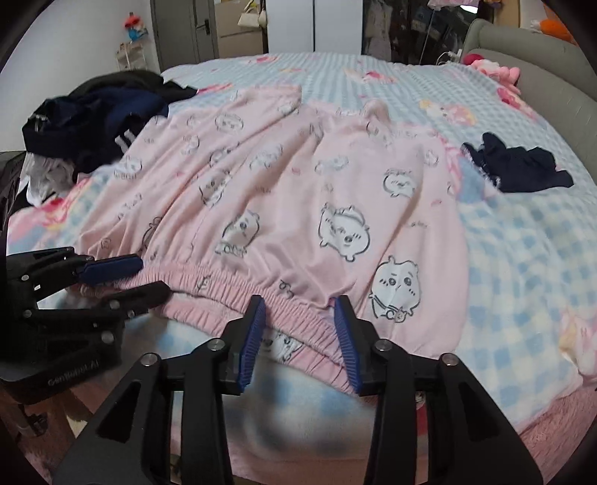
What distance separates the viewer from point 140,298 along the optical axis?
0.377ft

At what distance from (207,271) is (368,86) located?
0.63 meters

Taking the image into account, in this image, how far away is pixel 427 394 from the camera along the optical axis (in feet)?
0.20

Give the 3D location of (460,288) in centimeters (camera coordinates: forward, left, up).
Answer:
(11.5, -10.3, -2.8)

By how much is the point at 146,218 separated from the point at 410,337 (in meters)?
0.22

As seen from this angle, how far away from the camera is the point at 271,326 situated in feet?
0.38

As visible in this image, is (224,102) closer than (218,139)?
No

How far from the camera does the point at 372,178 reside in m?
0.17

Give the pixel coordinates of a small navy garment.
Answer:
(519,168)

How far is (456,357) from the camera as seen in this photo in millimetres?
61

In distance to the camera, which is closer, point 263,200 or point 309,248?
point 309,248

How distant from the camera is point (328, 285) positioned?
12.7 cm

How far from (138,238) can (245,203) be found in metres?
0.10

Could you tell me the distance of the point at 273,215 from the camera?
0.551ft

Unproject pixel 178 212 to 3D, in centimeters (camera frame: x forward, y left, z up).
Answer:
(17.5, 9.9, 2.6)

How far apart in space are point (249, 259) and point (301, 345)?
0.06m

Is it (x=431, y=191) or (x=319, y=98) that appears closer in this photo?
(x=431, y=191)

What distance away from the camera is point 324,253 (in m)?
0.14
